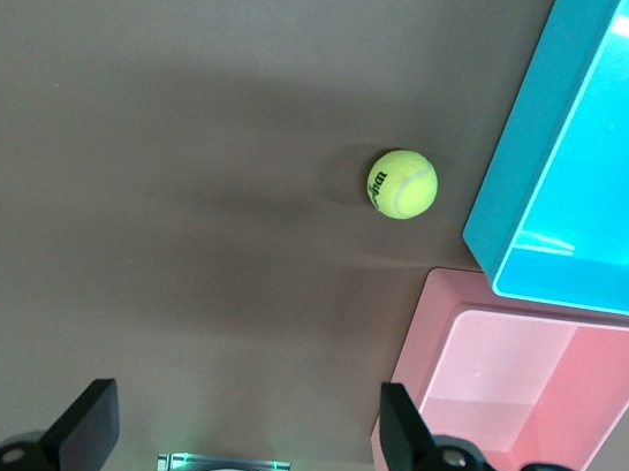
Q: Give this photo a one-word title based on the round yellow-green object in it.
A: Ball
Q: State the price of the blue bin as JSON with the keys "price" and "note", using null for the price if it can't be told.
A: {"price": null, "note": "The price can't be told from the photo."}
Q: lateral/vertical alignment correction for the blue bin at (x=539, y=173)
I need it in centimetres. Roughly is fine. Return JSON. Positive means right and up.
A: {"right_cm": 23, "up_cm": 8}
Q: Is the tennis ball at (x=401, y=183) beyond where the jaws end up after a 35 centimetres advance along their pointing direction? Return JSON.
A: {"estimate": false}
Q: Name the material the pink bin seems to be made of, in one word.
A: Plastic
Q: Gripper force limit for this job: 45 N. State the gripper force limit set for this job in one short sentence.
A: The gripper force limit is 45 N.
